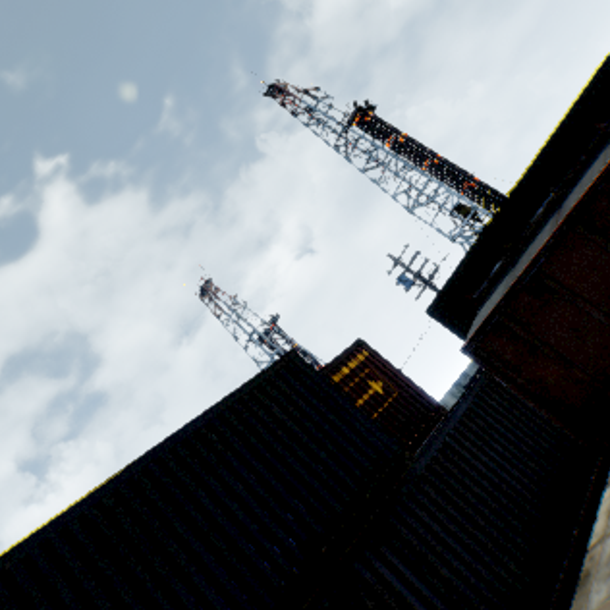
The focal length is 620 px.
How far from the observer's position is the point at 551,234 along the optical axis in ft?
29.6

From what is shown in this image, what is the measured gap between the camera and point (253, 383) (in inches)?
469

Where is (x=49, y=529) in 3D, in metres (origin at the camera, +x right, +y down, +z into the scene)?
(-3.40, 2.86, 8.28)

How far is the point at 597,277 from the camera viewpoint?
29.5 ft

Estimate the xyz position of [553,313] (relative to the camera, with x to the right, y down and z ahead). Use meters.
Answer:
(3.37, -0.01, 9.45)

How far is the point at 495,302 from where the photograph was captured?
32.9 feet

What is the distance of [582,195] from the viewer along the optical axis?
866 cm

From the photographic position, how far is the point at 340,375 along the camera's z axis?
57.2ft

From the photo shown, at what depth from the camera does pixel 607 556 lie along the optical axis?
11683 mm

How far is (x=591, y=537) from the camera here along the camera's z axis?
13.0 metres

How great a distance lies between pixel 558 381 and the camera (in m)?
9.76
